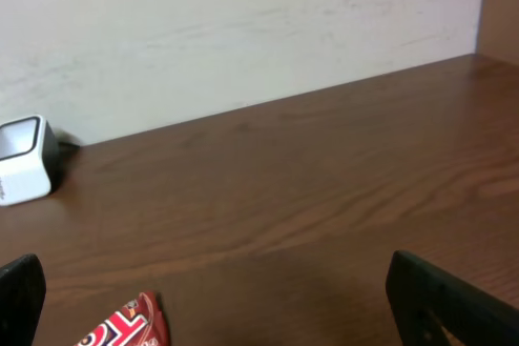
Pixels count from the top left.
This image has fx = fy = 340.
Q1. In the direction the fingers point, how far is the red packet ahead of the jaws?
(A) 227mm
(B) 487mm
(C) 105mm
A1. C

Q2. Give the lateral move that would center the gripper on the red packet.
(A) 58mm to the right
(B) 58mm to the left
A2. B

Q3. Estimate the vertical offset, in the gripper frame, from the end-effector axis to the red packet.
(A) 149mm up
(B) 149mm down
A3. B

